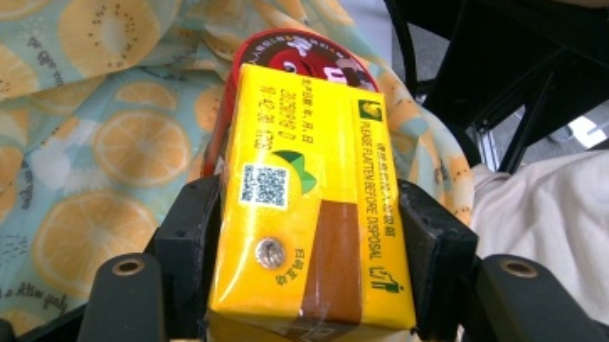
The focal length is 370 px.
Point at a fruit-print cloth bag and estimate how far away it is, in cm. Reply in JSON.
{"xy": [63, 88], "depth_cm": 18.1}
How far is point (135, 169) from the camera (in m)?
0.190
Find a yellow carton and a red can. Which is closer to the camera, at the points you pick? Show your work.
Yellow carton: pixel (312, 292), depth ~ 7.3 cm
Red can: pixel (293, 51), depth ~ 15.0 cm
Comparison: 7.3 < 15.0
Answer: yellow carton
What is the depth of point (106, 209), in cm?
17.6
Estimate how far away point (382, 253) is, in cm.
8.0
